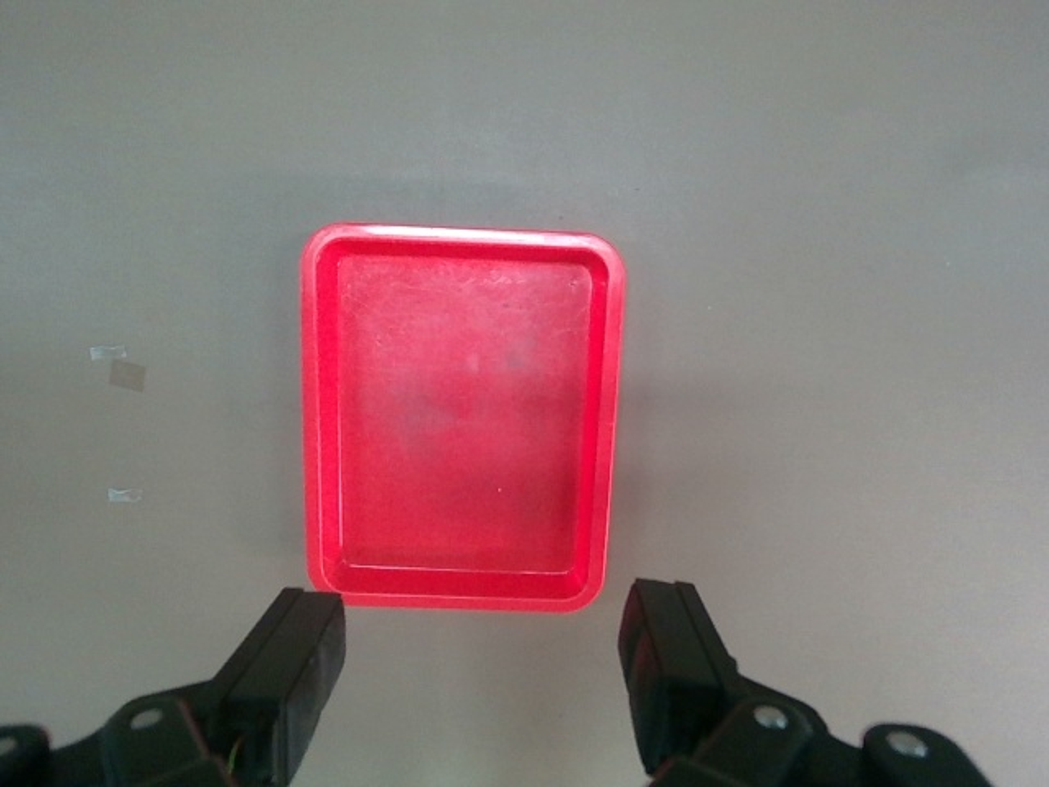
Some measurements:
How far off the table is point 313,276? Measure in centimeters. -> It's 2.9 centimetres up.
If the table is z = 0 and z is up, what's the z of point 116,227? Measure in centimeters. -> It's 0.0 centimetres up.
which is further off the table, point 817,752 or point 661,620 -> Point 817,752 is higher.
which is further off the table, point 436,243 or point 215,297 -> It's point 436,243.
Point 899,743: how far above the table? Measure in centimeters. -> It's 43.5 centimetres up.
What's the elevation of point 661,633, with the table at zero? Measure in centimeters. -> It's 37.9 centimetres up.
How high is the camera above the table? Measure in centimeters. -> The camera is at 55.5 centimetres.
